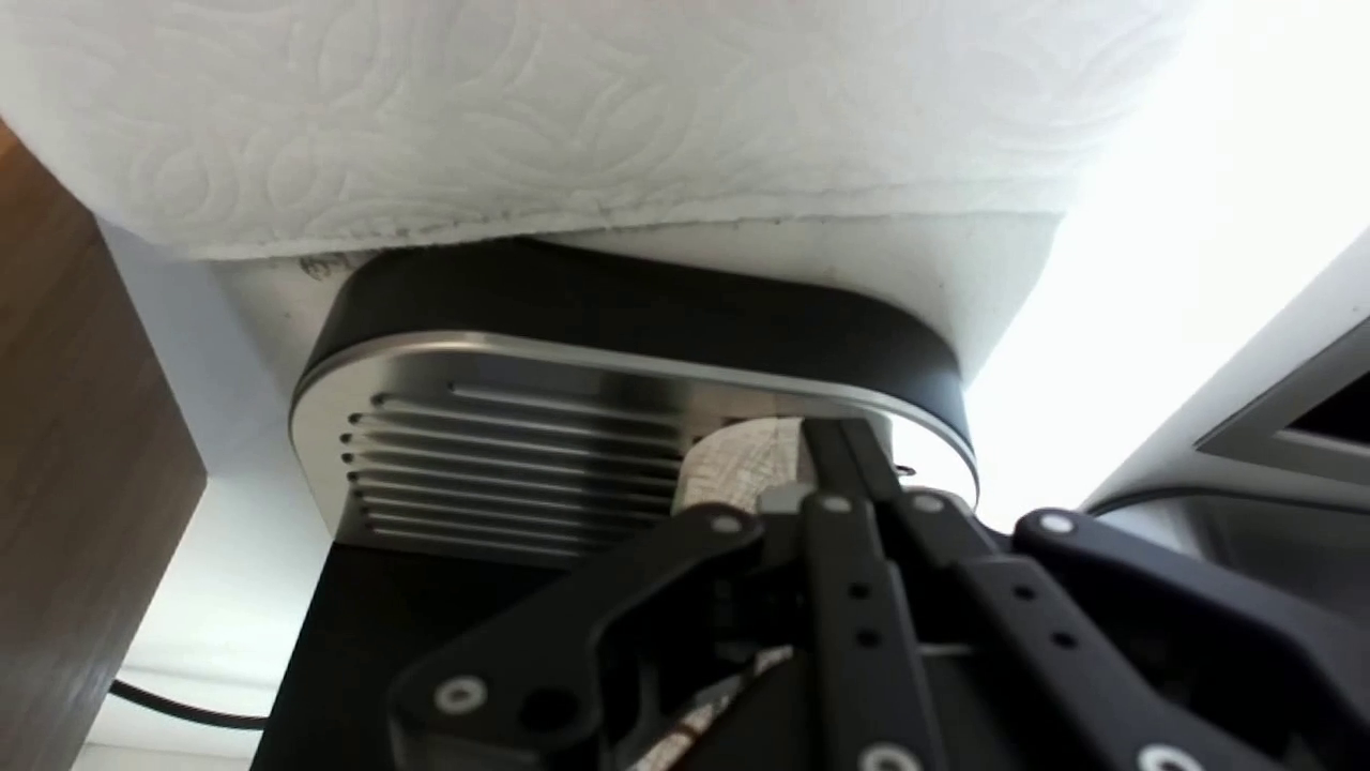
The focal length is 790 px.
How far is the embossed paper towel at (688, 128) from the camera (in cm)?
17.1
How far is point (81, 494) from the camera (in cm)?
22.8
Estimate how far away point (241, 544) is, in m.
0.37
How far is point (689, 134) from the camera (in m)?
0.17
